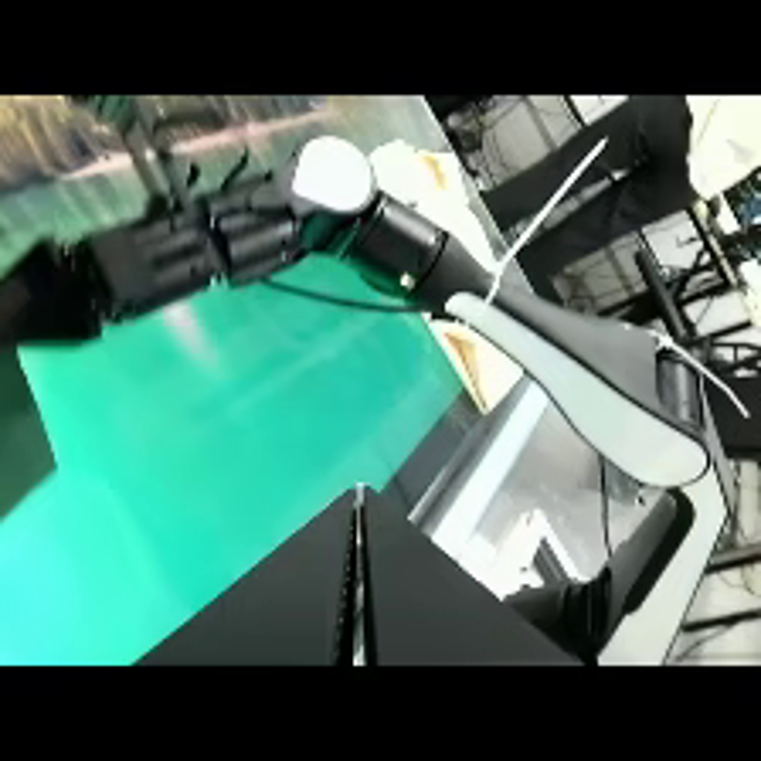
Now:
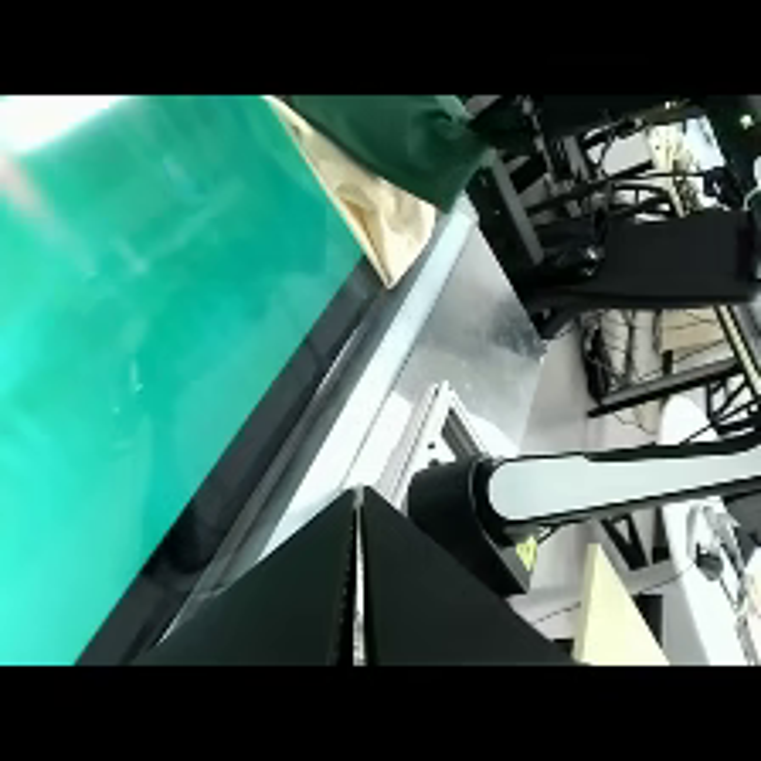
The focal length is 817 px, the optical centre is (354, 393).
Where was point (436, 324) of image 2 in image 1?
[529, 459]
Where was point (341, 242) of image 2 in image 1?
[442, 375]
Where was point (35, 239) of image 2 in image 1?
[185, 355]
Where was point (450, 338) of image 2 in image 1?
[543, 471]
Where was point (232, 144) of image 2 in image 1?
[350, 285]
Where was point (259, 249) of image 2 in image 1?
[369, 376]
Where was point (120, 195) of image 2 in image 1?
[255, 323]
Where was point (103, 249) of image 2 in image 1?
[238, 367]
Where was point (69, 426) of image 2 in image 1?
[199, 515]
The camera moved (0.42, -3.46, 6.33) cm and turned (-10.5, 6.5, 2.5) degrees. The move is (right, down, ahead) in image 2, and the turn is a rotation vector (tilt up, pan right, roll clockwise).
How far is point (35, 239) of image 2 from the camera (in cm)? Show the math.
Match in image 1: (185, 355)
Lens distortion: small
Without the rotation = (185, 355) rotated by (10.5, -6.5, -2.5) degrees = (75, 208)
Disparity in x = 75 - 35 = 40 px
Pixels from centre = 75 - 354 = -279 px
Depth = (focal length · move right - pixels from centre · move ahead) / disparity = (817 · 0.42 - (-279) · 6.33) / 40 = (343.14 - (-1766.07)) / 40 = 2109.21 / 40 = 52.7 cm
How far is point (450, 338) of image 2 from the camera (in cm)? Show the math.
Match in image 1: (543, 471)
Lens distortion: small
Without the rotation = (543, 471) rotated by (10.5, -6.5, -2.5) degrees = (447, 315)
Disparity in y = 315 - 338 = -23 px
Pixels from centre = 315 - 393 = -78 px
Depth = (focal length · move down - pixels from centre · move ahead) / disparity = (817 · (-3.46) - (-78) · 6.33) / (-23) = (-2826.82 - (-493.74)) / (-23) = -2333.08 / (-23) = 101.4 cm
